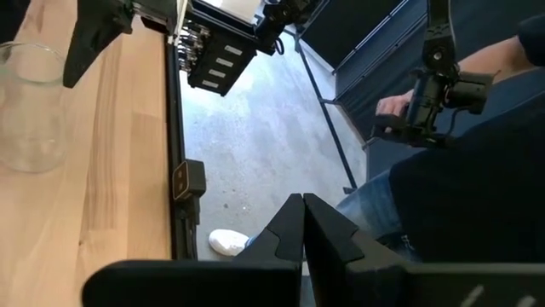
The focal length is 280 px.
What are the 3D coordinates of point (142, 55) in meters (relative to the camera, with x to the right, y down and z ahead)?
(-0.233, -0.177, 0.482)

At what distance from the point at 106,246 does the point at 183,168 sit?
0.399 feet

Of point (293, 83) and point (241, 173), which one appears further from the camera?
point (293, 83)

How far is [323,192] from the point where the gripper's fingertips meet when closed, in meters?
1.796

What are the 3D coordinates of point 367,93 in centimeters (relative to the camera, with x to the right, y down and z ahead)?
(81.8, -55.7, 243.4)

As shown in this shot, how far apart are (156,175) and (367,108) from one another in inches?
91.75

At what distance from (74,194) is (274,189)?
1.333 metres

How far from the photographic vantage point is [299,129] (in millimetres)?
2082

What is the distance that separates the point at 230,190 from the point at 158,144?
1037 millimetres

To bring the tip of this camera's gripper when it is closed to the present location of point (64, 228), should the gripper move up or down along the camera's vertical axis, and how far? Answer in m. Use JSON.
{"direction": "down", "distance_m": 0.057}

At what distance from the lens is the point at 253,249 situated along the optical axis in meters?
0.062

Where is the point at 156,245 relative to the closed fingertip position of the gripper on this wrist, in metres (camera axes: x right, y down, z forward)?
(-0.155, 0.089, 0.225)

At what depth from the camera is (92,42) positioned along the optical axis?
23.3 centimetres

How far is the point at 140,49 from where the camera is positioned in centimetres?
48.6

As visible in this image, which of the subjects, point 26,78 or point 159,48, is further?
point 159,48

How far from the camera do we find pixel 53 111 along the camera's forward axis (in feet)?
1.133

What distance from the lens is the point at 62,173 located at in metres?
0.315

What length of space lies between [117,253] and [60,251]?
0.053 meters

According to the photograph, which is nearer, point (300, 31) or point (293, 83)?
point (293, 83)

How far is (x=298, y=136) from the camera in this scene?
79.63 inches

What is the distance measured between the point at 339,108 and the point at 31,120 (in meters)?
2.510

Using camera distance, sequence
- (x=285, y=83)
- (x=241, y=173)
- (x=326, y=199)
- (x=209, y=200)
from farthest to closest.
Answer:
1. (x=285, y=83)
2. (x=326, y=199)
3. (x=241, y=173)
4. (x=209, y=200)

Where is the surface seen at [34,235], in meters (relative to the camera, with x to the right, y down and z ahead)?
(-0.240, 0.079, 0.272)

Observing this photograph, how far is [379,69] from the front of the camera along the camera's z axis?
233.8 cm

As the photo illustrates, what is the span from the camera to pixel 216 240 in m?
1.170

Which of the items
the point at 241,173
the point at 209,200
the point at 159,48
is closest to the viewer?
the point at 159,48

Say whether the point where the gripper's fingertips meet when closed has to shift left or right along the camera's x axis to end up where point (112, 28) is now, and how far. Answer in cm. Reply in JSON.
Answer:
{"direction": "left", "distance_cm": 15.4}
